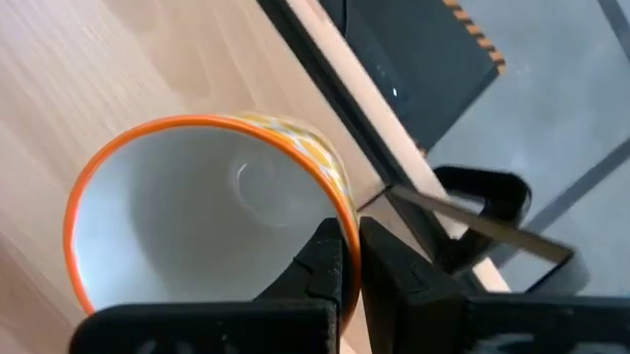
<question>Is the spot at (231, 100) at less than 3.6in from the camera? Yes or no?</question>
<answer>No</answer>
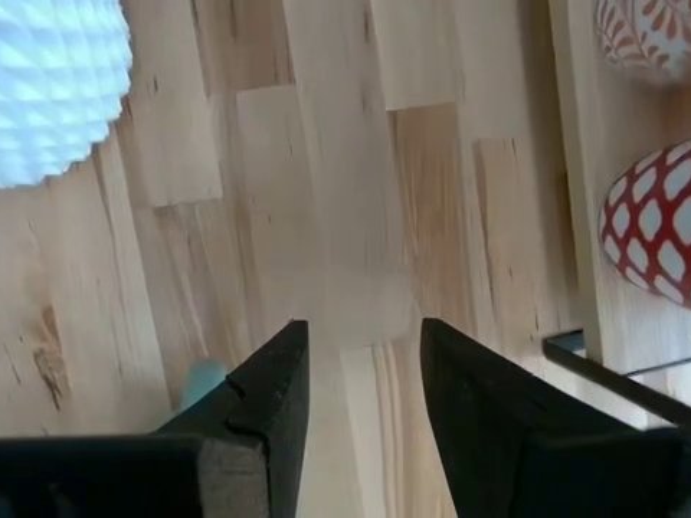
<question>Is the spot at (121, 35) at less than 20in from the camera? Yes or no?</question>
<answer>Yes</answer>
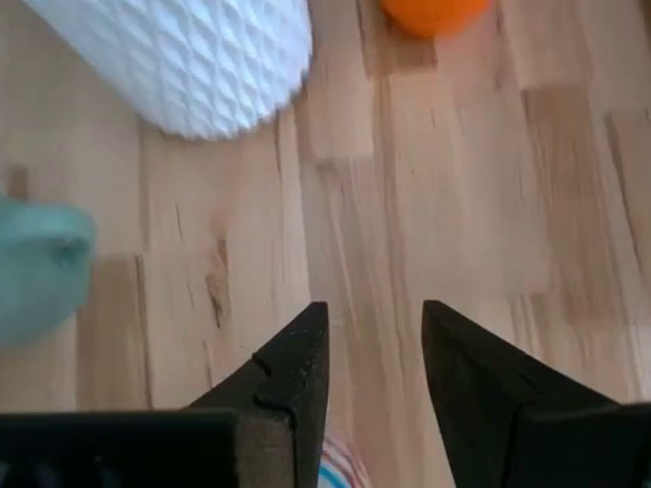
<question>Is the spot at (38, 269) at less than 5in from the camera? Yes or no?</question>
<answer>No</answer>
